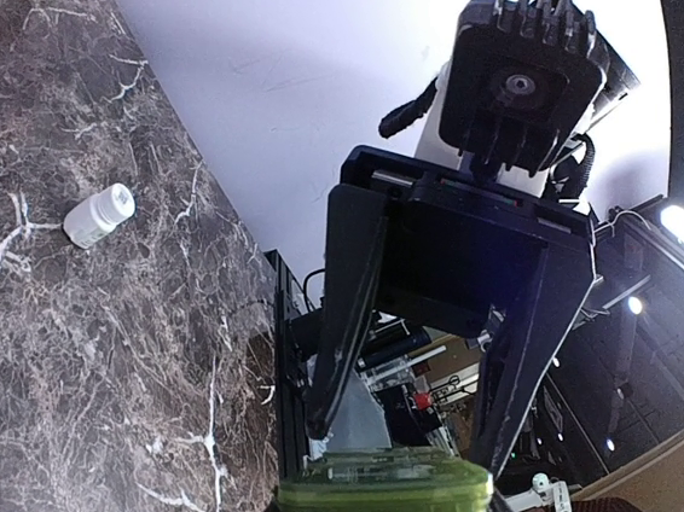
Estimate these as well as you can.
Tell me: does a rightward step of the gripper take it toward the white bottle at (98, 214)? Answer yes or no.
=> No.
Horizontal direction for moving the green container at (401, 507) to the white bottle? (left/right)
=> Left.
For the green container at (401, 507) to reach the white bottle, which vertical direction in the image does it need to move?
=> Up.
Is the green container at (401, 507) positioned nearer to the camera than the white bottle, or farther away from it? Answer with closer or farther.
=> Closer.
